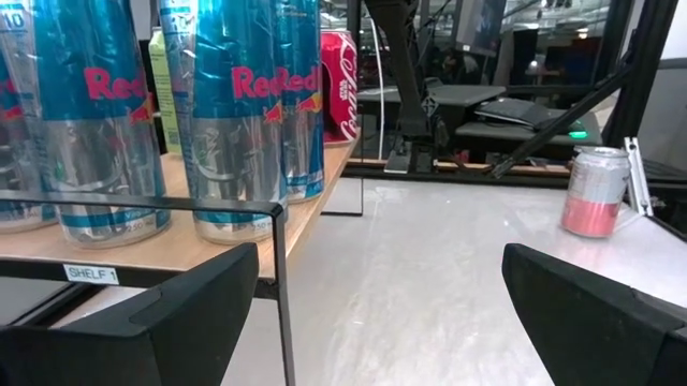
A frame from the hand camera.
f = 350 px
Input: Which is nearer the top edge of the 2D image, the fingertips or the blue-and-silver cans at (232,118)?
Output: the blue-and-silver cans at (232,118)
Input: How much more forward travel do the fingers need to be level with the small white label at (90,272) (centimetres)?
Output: 4.3 cm
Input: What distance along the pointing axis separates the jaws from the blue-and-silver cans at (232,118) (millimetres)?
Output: 61 mm
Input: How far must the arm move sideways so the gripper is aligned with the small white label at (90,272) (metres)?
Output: left 0.131 m
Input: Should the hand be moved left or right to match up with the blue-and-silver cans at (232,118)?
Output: left
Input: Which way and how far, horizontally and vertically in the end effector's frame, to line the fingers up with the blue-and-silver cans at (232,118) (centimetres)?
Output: left 6.2 cm / up 3.5 cm
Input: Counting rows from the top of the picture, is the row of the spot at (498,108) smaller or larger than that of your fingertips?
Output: smaller
